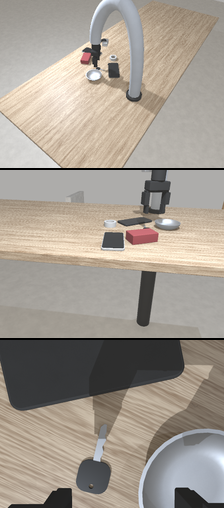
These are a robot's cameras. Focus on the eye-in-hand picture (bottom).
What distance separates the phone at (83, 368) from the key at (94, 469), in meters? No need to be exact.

0.08

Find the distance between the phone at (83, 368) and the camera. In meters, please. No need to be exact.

0.19

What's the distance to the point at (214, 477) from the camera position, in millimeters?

200

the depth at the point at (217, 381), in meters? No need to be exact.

0.20

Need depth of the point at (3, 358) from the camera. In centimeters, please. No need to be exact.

19

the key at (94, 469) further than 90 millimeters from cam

Yes.

